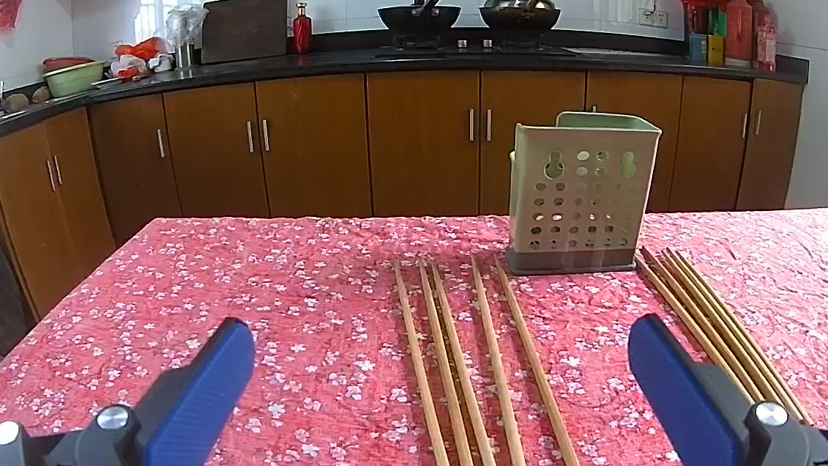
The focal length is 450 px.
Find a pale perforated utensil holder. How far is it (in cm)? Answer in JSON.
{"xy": [582, 173], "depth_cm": 38.7}
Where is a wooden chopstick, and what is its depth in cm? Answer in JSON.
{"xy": [411, 332], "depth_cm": 33.5}
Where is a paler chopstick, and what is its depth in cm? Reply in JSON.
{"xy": [439, 286], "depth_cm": 40.1}
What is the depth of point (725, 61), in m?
1.79
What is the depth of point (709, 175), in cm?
167.4
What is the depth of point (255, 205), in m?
1.55
